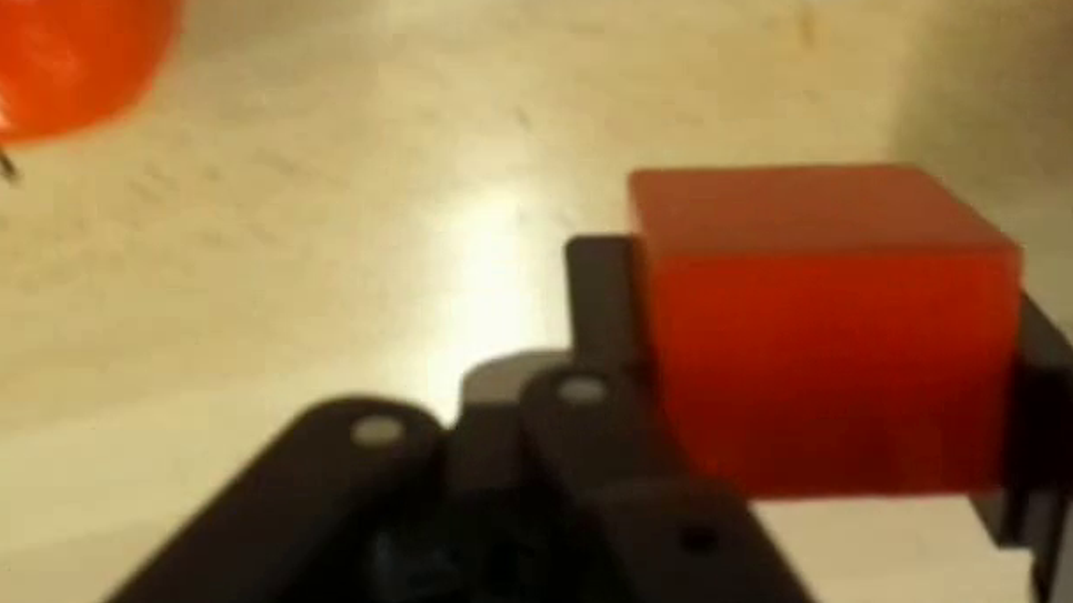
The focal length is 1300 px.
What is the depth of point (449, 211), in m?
0.311
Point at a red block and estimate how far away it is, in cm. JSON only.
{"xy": [833, 345], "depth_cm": 13.3}
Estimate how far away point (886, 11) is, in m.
0.285
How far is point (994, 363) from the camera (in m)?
0.136
